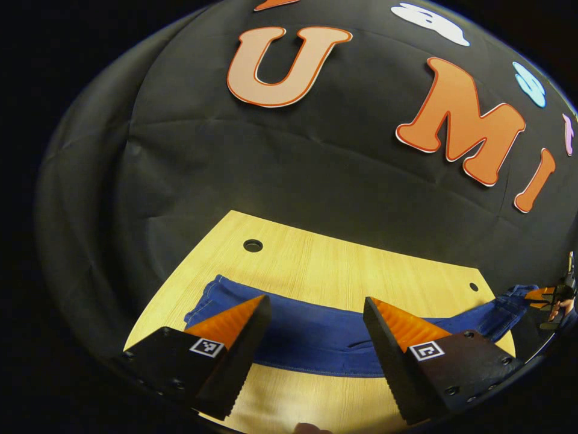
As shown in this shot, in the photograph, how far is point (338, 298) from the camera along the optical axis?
1.379 feet

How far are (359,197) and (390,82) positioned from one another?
0.35 m

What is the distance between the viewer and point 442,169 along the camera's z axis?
1.179 ft

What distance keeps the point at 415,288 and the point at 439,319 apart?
0.493 feet

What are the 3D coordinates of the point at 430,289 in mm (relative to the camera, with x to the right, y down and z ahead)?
(463, 278, 475)

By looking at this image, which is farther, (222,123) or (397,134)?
(222,123)

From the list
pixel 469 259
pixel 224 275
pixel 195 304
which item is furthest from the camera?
pixel 469 259

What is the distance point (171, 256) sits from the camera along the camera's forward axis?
0.70 m

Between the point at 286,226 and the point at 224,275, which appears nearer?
the point at 224,275

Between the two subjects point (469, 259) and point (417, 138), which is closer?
point (417, 138)

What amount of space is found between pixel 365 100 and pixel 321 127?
123mm

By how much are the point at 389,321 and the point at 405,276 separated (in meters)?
0.56

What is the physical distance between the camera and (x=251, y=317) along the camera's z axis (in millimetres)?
114

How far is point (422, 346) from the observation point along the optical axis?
5.5 cm

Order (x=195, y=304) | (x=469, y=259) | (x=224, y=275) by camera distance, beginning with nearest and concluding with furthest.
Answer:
(x=195, y=304) → (x=224, y=275) → (x=469, y=259)

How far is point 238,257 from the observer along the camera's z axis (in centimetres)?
48.3

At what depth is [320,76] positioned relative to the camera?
0.30m

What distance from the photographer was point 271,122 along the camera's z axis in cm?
41.1

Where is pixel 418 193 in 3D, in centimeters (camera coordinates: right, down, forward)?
(34.6, -7.7, 43.3)

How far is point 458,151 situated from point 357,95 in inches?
11.38

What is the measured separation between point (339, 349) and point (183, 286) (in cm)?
35.4

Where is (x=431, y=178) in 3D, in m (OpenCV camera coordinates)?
(0.362, -0.117, 0.389)

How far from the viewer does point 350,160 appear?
1.417 feet
